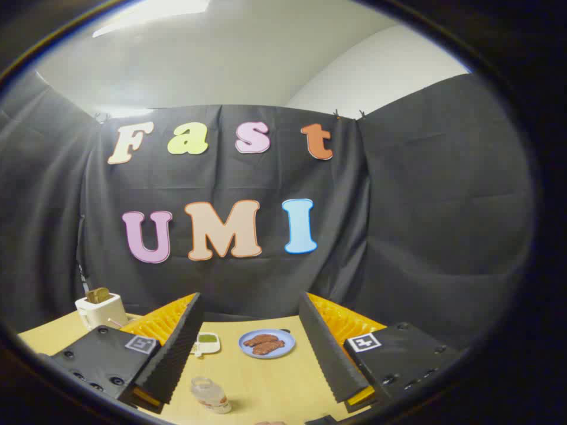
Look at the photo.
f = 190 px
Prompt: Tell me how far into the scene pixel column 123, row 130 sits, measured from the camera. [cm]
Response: 79.0 centimetres.

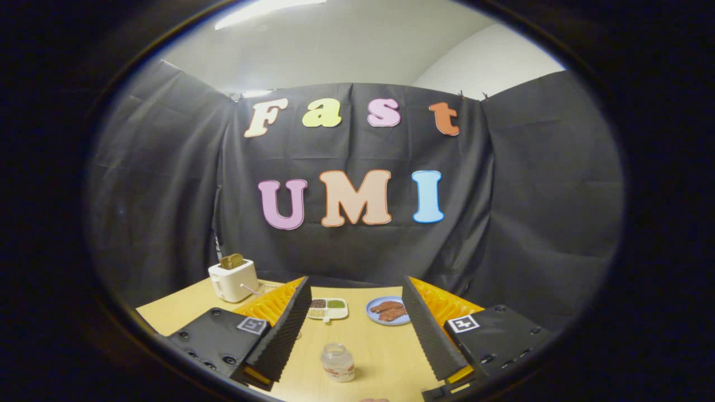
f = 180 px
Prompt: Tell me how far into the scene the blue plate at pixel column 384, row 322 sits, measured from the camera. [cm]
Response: 47.7 centimetres.

